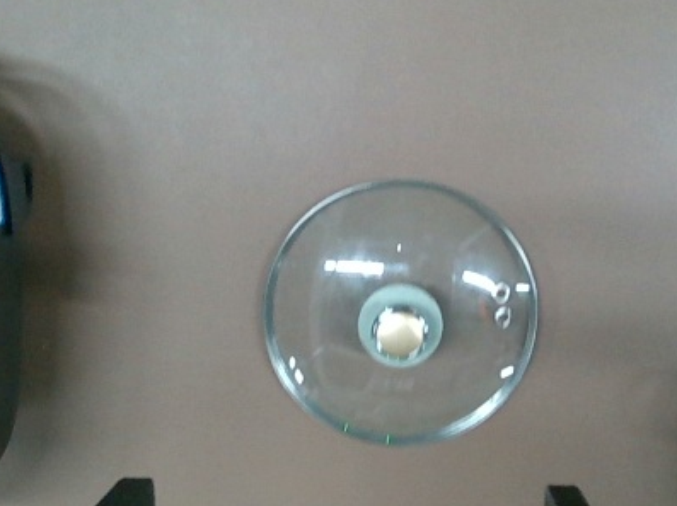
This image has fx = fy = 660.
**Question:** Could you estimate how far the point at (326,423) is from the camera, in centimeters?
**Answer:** 60.4 centimeters

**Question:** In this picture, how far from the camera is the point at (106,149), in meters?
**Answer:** 0.585 meters

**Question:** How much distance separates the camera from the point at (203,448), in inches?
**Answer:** 24.4 inches

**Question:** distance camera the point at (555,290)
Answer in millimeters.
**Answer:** 564 millimeters

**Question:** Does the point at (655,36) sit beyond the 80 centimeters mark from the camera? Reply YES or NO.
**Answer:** NO

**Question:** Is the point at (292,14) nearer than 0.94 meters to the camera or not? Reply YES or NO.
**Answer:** YES

